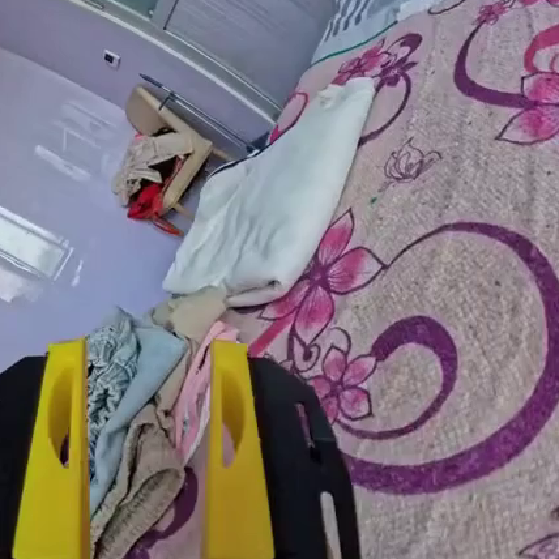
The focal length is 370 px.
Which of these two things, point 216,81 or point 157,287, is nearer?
point 216,81

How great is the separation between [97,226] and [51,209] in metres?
0.284

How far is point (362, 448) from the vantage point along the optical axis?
24.9cm

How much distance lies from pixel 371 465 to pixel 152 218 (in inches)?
76.17

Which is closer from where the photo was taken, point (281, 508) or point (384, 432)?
point (281, 508)

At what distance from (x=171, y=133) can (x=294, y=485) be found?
1.941 metres

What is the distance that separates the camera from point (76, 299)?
1.827 metres

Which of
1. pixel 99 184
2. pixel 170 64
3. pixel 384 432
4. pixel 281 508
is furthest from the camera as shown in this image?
pixel 99 184

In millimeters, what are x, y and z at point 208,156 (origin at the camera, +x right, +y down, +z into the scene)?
(-345, -663, 1920)

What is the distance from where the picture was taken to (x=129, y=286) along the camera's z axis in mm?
1990

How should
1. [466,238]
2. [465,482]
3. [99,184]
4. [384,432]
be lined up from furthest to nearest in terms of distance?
1. [99,184]
2. [466,238]
3. [384,432]
4. [465,482]

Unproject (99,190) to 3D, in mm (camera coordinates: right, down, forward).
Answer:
(-993, -552, 1933)

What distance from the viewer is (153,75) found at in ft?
5.320

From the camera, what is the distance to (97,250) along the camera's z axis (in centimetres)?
190.6

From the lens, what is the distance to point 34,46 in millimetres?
1570

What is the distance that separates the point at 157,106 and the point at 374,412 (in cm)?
187.6

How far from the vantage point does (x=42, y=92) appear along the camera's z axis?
1.753 metres

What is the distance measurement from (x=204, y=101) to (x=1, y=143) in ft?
3.841

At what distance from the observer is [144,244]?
80.62 inches

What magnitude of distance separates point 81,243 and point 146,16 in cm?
123.7

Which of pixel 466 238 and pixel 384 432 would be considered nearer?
pixel 384 432

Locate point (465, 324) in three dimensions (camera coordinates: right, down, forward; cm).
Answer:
(13.5, 2.6, 25.7)

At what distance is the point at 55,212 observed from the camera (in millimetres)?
1792
